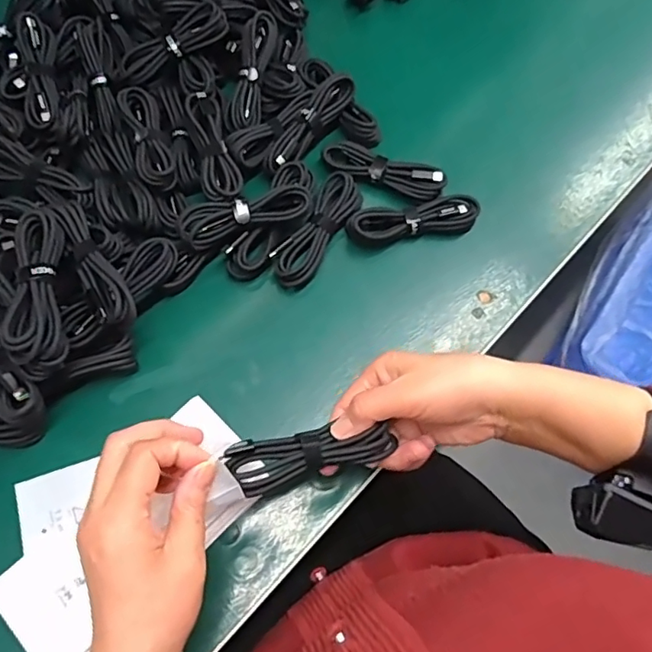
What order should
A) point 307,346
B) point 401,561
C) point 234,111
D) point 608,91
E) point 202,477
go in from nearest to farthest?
point 202,477
point 401,561
point 307,346
point 234,111
point 608,91

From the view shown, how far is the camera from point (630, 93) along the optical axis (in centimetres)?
103.6

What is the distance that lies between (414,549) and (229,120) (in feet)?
1.246

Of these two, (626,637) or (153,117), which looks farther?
(153,117)

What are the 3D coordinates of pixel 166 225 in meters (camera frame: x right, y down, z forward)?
(-0.133, -0.084, 0.441)

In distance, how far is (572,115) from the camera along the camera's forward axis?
1.125m

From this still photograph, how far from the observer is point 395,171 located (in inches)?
18.53

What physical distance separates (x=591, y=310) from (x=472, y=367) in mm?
889

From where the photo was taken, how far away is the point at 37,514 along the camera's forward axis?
0.348 m

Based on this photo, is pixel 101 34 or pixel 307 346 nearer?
pixel 307 346

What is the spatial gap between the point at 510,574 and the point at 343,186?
32.2 cm

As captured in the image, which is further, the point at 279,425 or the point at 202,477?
the point at 279,425

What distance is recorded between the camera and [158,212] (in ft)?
1.442

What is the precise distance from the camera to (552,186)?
1.248 metres

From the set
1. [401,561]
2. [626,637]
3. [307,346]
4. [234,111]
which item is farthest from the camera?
[234,111]

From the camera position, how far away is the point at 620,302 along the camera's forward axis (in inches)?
40.97

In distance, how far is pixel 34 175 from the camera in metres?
0.428

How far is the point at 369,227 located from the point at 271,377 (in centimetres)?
15.6

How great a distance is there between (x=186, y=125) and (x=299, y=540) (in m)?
0.358

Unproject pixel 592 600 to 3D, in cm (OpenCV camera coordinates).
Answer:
(10.8, 11.1, 22.7)

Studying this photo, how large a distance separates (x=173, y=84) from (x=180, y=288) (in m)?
0.199

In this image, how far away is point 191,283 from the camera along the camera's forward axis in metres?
0.441

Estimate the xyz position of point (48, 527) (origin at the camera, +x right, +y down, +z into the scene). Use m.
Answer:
(-0.180, 0.130, 0.347)
